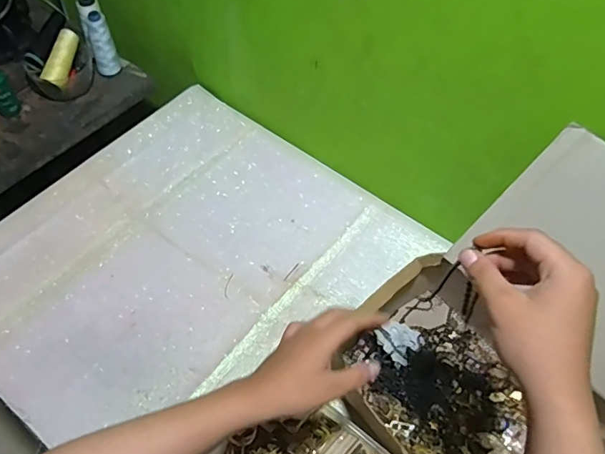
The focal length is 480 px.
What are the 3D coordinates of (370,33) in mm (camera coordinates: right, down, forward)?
(78, -233, 646)

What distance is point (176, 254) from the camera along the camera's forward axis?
0.738m

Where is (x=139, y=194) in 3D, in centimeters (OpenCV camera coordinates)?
(-27.4, -5.1, 79.2)

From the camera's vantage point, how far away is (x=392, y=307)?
0.678 m

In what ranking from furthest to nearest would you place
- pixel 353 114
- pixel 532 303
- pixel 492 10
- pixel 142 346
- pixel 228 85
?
pixel 228 85 > pixel 353 114 > pixel 142 346 > pixel 492 10 > pixel 532 303

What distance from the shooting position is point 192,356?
629mm

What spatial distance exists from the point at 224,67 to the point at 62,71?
300 millimetres

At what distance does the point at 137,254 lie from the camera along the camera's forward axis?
729 millimetres

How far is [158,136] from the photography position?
0.856 metres

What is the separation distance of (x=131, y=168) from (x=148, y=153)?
42mm

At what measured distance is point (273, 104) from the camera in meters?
0.867

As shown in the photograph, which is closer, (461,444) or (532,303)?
(532,303)

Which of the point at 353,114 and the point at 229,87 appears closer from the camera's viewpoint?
the point at 353,114

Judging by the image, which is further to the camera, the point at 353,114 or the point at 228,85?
the point at 228,85

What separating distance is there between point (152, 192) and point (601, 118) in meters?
0.606

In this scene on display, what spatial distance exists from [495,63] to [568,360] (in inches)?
14.43

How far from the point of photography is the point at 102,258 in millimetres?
711

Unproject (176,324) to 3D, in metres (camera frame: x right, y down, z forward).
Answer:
(-0.179, 0.139, 0.654)

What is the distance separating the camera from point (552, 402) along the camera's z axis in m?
0.296

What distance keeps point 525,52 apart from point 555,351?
0.349 m

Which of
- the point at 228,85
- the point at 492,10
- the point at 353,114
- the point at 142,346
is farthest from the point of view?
the point at 228,85

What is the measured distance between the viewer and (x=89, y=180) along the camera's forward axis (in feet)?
2.579

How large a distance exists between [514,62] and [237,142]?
460 millimetres
